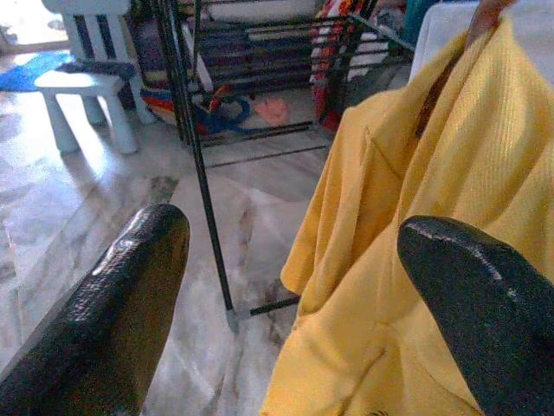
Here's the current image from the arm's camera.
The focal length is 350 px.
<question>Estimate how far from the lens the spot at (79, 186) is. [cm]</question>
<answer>around 121.6 cm</answer>
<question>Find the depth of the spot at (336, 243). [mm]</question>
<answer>around 215 mm</answer>
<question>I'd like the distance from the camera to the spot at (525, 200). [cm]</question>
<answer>around 10.5 cm</answer>
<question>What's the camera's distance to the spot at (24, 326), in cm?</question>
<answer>around 84.8 cm</answer>
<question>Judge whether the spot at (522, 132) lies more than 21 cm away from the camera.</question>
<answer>no</answer>
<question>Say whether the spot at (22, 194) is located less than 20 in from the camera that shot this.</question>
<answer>no</answer>
